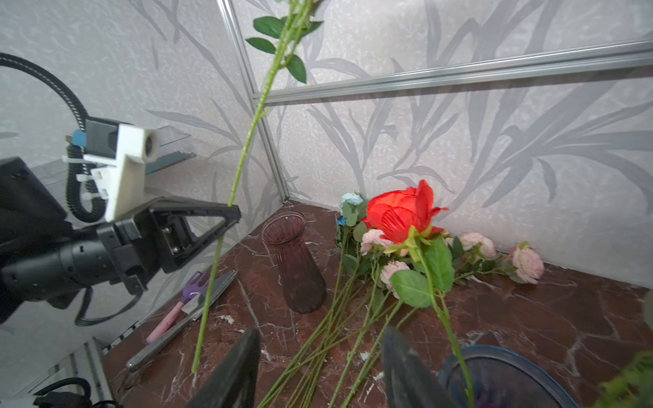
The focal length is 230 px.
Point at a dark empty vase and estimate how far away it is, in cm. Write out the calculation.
Position in the image: (294, 264)
Opposite edges: (278, 213), (310, 312)
Apparent span = √((310 - 278)² + (312 - 213)²) = 104 px
Physical span ≈ 22.5 cm
Depth = focal length · physical span / apparent span = 230 · 22.5 / 104 = 49.8 cm
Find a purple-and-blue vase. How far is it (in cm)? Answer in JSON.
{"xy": [502, 384], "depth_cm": 21.2}
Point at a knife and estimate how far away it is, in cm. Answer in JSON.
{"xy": [162, 343], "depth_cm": 53.7}
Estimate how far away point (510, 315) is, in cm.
44.1
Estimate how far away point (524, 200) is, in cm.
50.8
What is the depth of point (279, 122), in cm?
85.2
